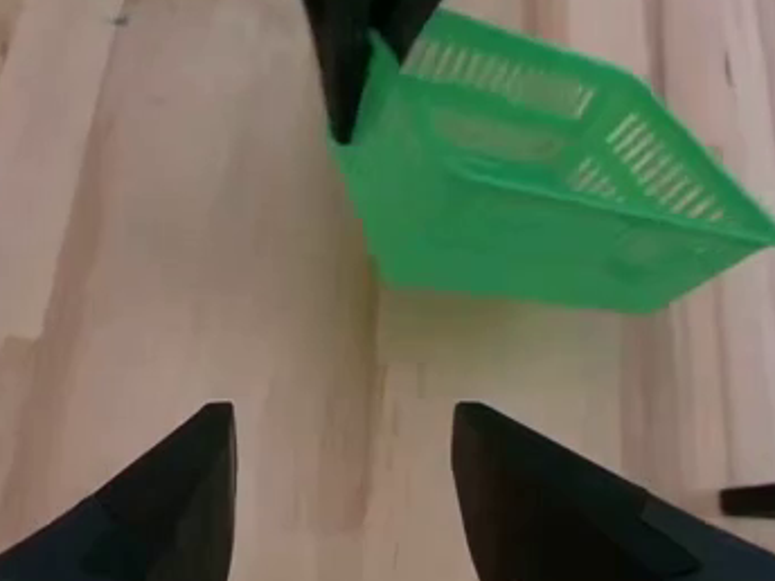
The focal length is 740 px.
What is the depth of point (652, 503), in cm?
7.3
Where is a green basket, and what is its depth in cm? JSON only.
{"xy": [544, 194], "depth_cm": 22.2}
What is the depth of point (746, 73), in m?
0.396
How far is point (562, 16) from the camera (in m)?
0.391
